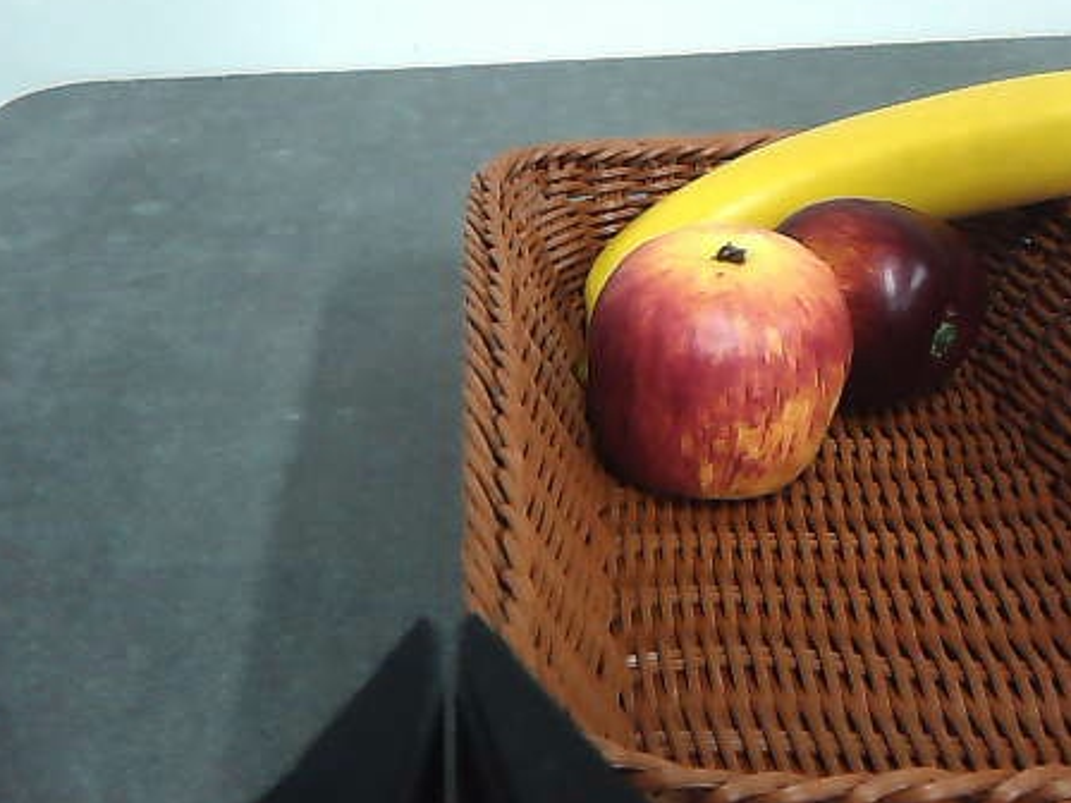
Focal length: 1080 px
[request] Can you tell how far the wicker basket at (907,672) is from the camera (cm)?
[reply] Roughly 25.7 centimetres.
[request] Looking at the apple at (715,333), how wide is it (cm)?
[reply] Roughly 6.7 centimetres.
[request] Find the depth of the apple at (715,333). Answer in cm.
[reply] Roughly 27.2 centimetres.
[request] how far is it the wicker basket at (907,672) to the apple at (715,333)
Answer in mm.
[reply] Roughly 92 millimetres.
